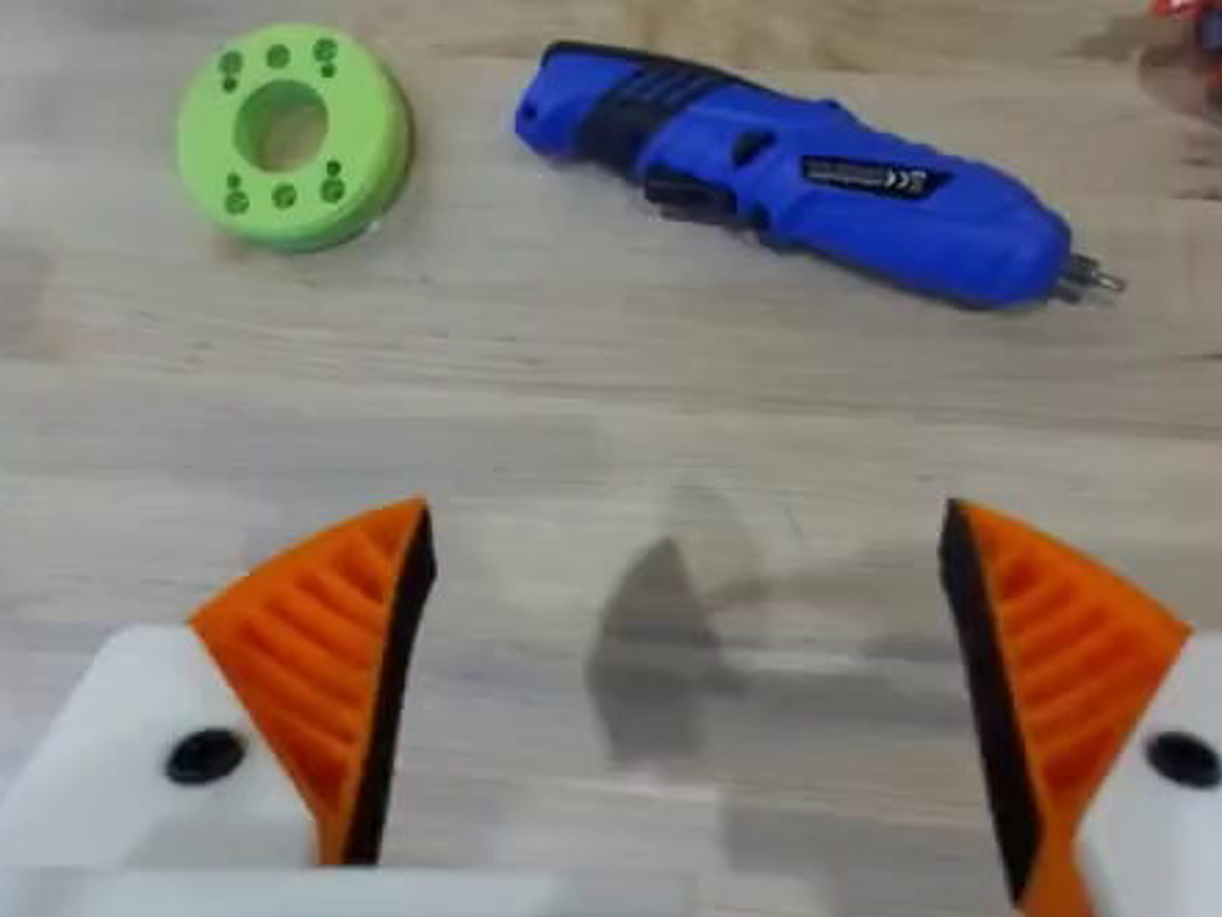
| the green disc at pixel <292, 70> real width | 8.7 cm. |
